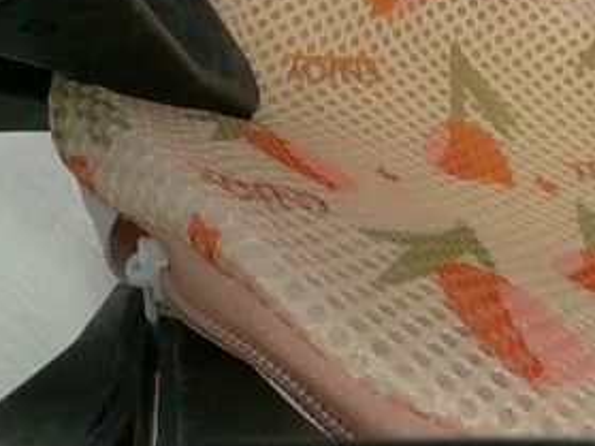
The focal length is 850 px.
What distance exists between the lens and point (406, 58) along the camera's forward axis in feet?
0.633

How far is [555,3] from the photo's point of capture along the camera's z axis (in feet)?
0.686

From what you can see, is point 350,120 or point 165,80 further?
point 350,120

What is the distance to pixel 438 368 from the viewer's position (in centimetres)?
12.3

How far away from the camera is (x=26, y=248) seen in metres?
0.270

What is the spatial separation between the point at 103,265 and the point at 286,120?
11.6 cm

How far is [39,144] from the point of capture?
0.282 m

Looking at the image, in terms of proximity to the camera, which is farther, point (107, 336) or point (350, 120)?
point (350, 120)

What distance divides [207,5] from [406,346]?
0.073 m

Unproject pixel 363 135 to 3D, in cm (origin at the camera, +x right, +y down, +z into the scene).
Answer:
(1.4, -1.9, 18.1)

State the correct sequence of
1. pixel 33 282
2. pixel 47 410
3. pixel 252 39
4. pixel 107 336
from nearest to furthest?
1. pixel 47 410
2. pixel 107 336
3. pixel 252 39
4. pixel 33 282

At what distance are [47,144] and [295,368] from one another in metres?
0.192

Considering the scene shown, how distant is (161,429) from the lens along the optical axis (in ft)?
0.263

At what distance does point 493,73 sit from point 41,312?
155 mm

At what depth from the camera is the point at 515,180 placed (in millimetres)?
190

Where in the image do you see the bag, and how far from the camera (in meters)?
[465, 90], 0.197 meters

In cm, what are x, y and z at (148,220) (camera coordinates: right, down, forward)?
(-2.3, 0.0, 12.7)

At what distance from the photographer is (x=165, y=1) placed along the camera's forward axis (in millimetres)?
140
